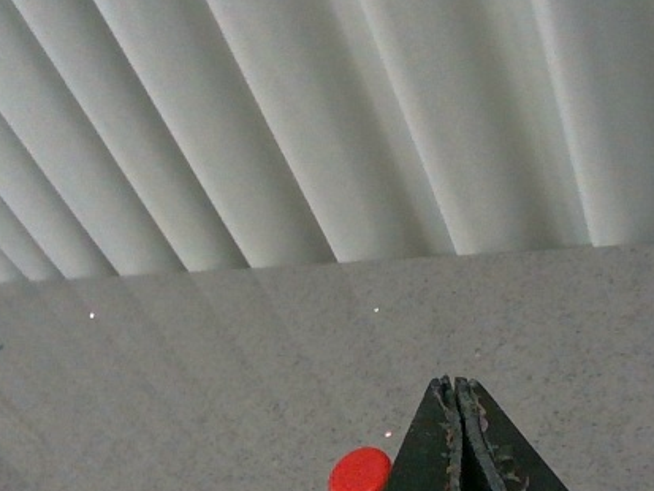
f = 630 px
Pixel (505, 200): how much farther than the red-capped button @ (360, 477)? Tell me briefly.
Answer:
Estimated 0.275 m.
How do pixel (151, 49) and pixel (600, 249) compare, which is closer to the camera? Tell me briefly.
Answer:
Pixel (600, 249) is closer to the camera.
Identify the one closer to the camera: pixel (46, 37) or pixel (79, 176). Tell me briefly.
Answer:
Pretty sure it's pixel (46, 37).
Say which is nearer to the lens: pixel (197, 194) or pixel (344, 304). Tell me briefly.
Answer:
It looks like pixel (344, 304) is nearer.
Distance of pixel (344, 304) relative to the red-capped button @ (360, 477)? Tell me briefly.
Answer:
About 0.304 m apart.
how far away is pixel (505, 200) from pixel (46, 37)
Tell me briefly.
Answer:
~0.518 m
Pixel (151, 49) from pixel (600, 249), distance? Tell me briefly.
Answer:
Looks like 0.478 m.
